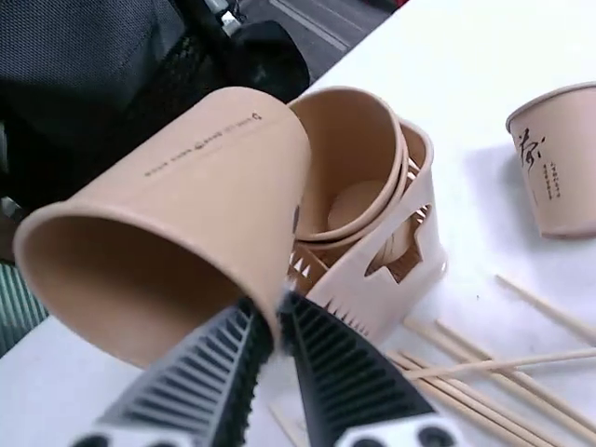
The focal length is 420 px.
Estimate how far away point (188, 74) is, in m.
0.587
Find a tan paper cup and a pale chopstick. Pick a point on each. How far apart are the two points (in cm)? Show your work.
Tan paper cup: at (551, 129), depth: about 25.2 cm
Pale chopstick: at (587, 332), depth: about 25.7 cm
Gap across the image: about 12.5 cm
Depth gap = 25.7 - 25.2 = 0.5 cm
Total distance = sqrt(gap across the image^2 + depth gap^2) = sqrt(12.5^2 + 0.5^2) = 12.5 cm
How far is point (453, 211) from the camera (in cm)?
30.4
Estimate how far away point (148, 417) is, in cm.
8.5
